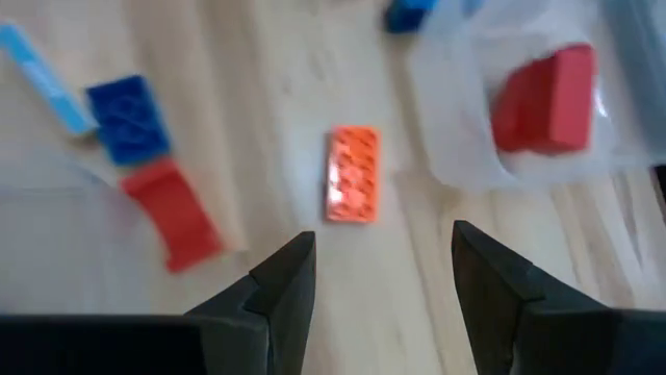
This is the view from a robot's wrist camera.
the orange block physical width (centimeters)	4
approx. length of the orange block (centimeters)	6
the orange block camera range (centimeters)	22
